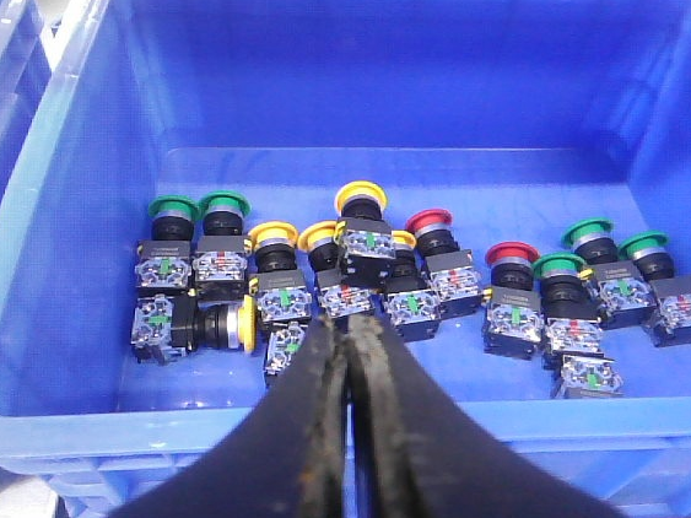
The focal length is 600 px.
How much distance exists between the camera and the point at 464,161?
527 mm

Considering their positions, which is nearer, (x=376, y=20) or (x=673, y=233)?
(x=376, y=20)

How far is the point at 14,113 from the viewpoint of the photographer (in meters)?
0.340

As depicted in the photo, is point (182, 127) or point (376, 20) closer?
point (376, 20)

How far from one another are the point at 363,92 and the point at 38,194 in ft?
0.901

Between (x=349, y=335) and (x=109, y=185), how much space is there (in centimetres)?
30.8

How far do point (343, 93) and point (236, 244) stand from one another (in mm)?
153

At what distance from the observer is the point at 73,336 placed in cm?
31.1

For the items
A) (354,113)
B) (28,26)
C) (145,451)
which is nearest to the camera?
(145,451)

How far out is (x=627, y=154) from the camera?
514mm

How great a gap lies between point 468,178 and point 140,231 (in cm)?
27.1

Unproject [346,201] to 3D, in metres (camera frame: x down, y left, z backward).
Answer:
(-0.042, -0.001, -0.441)

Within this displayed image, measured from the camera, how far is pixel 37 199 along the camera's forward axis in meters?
0.275

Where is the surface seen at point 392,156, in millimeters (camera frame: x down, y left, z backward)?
(-90, -41, -525)

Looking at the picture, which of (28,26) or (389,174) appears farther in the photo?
(389,174)

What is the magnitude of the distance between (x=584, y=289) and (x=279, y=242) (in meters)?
0.217

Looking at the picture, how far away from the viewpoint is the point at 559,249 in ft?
1.558

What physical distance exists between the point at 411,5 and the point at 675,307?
0.275 metres

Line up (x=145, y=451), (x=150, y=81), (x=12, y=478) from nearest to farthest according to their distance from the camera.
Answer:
(x=145, y=451)
(x=12, y=478)
(x=150, y=81)

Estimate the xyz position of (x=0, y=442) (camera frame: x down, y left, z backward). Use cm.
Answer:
(6.2, 11.7, -21.0)

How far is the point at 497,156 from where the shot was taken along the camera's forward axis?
20.95 inches

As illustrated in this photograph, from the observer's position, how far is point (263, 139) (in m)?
0.512

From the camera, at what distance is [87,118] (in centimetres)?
33.5
